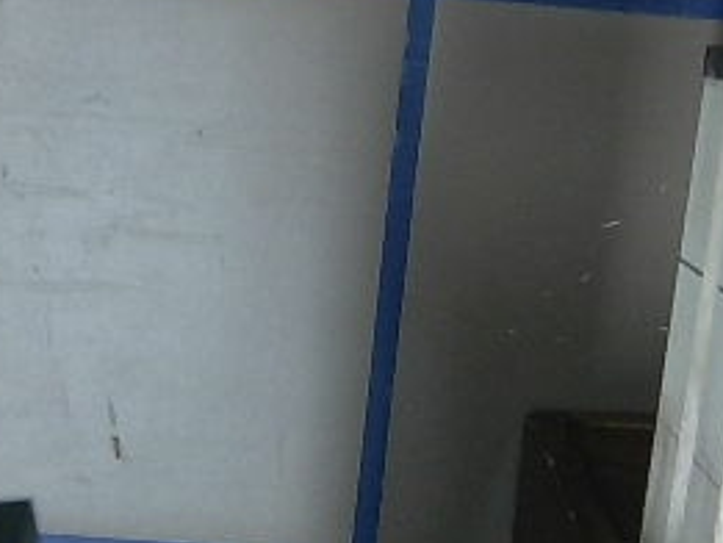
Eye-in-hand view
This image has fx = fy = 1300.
Where along the depth axis is pixel <70, 40>, counting from the camera (metres)? -> It's roughly 0.475 meters from the lens.
Along the viewing direction, how far away is pixel <641, 358> (metres)? -> Maybe 0.515 meters.
From this vantage point, how far off is pixel <4, 483> (metres)? -> Approximately 0.520 meters.
Tell me how far into the scene pixel <547, 98> sits, measured from the camera. In metres, please. -> It's 0.487 meters away.
Find the distance between pixel <250, 106> and the camera. In metres, please. -> 0.484 meters, roughly.
